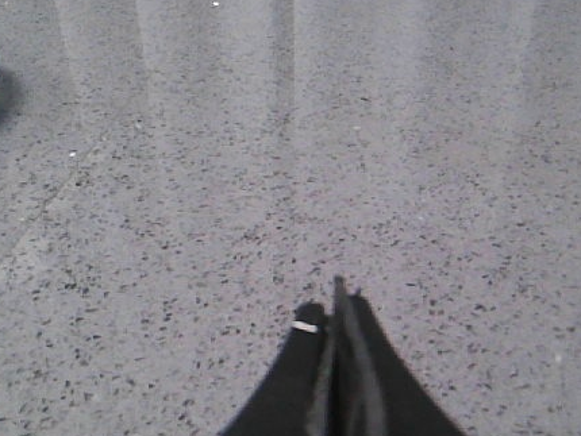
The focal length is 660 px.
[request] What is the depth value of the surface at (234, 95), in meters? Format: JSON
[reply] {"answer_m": 0.359}
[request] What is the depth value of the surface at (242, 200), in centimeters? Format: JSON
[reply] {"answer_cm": 27.2}
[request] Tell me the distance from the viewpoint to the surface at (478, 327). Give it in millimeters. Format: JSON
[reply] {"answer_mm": 211}
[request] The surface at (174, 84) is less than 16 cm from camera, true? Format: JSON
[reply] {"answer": false}
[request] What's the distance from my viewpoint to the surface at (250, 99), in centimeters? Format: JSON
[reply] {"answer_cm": 35.3}
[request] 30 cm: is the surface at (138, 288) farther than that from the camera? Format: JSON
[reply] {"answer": false}
